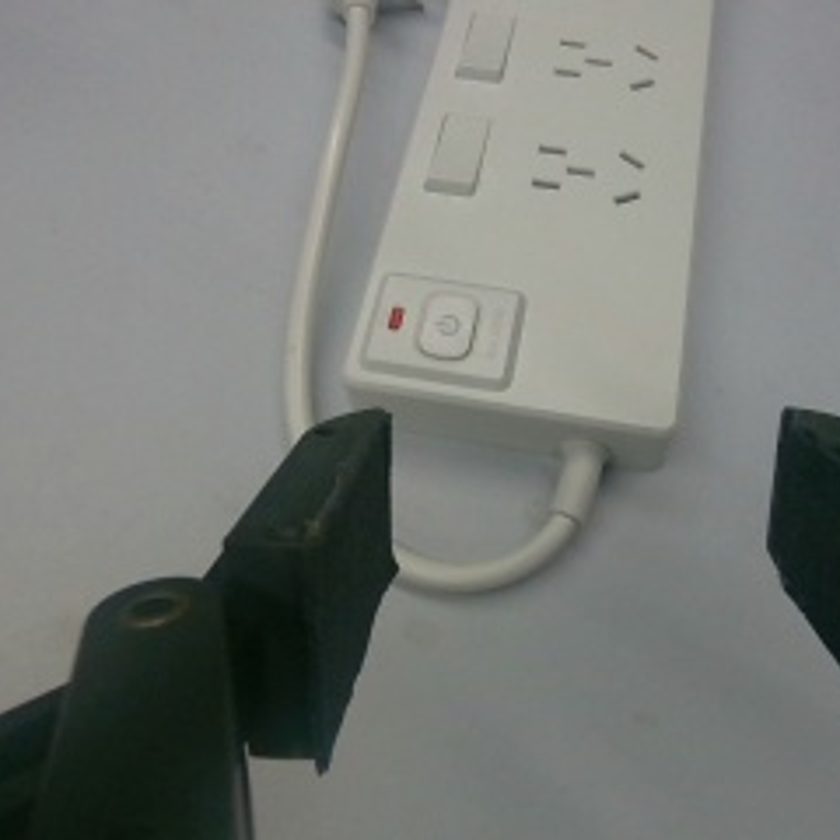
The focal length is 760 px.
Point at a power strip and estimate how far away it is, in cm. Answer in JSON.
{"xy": [516, 351], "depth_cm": 19.2}
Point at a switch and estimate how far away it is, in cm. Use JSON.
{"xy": [481, 61], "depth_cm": 22.9}
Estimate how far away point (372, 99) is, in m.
0.258
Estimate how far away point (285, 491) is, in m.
0.078
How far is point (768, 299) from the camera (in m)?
0.228
